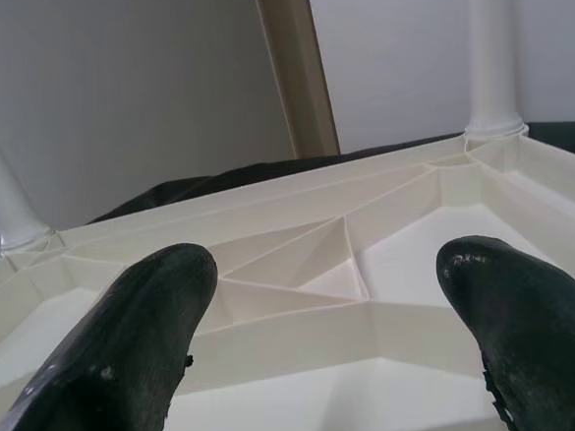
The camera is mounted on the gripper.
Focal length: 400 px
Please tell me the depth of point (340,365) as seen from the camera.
7.5 in
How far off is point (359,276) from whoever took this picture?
9.8 in
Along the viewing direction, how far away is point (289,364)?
7.7 in
